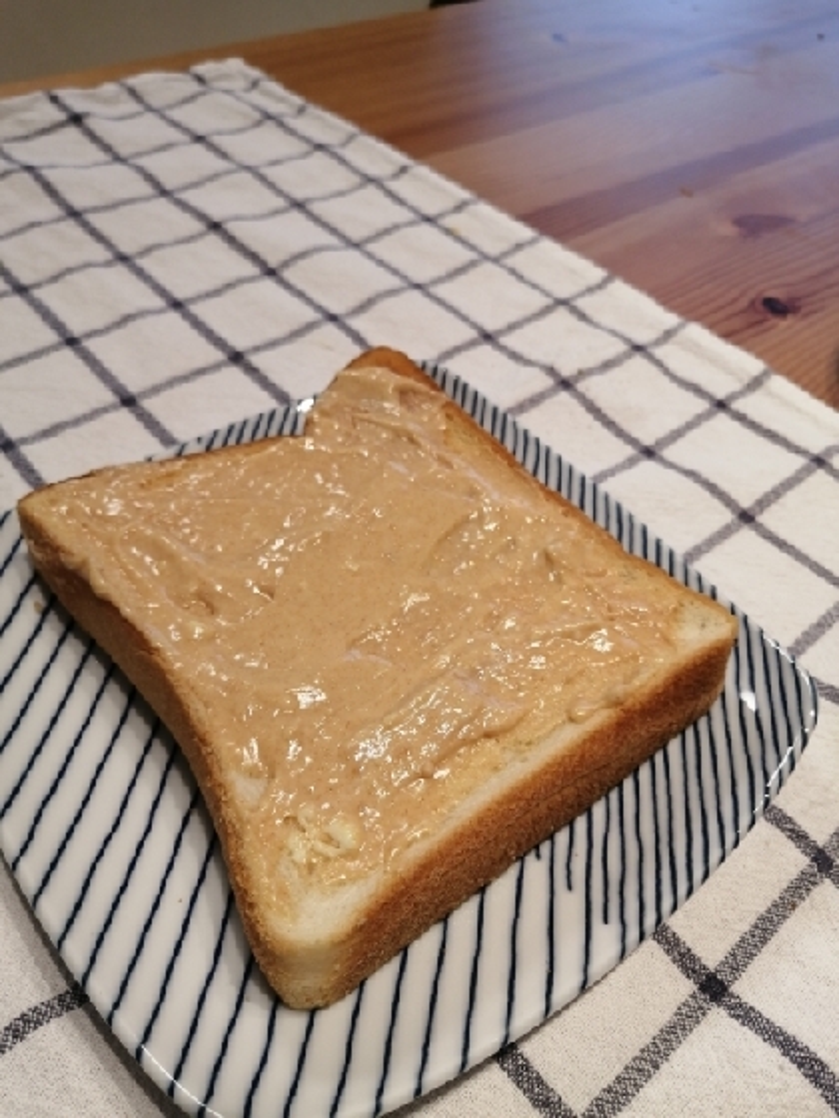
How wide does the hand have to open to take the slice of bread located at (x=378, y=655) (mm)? 114 mm
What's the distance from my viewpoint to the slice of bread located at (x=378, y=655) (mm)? 294 mm
